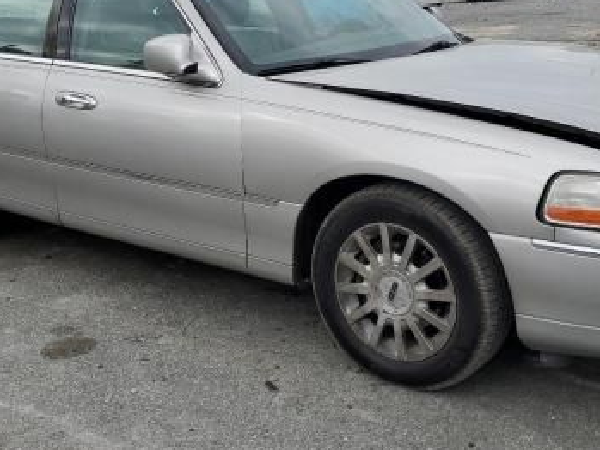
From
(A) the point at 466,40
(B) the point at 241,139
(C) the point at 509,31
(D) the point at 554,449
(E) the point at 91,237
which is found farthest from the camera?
(C) the point at 509,31

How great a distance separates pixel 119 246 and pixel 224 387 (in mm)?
1836

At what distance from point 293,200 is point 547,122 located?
3.21ft

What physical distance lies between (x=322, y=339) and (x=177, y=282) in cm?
98

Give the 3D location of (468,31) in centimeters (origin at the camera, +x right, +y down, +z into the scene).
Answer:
(324, -372, 1734)

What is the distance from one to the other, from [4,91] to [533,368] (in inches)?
108

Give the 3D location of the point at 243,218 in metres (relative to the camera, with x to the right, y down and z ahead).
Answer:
(-0.22, -0.02, 3.55)

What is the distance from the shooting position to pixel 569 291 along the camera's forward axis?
110 inches

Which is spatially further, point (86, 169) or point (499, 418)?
point (86, 169)

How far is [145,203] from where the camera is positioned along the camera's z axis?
387 centimetres

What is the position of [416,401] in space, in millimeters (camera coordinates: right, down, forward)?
(405, 608, 3198)

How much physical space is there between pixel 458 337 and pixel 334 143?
2.58 ft

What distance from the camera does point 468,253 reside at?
9.62 ft

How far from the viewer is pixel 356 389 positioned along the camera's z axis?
333 cm

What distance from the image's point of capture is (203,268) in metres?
4.62

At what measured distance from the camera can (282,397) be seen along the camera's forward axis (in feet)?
10.8

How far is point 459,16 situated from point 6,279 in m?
19.5

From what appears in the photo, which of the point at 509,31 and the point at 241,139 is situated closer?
the point at 241,139

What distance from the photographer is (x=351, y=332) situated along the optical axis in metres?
3.35

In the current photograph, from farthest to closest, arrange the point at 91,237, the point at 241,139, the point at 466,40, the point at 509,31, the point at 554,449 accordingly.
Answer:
the point at 509,31 > the point at 91,237 > the point at 466,40 > the point at 241,139 > the point at 554,449

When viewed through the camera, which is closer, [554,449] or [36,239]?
[554,449]

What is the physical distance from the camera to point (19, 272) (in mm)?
4714

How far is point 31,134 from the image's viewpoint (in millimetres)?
4276
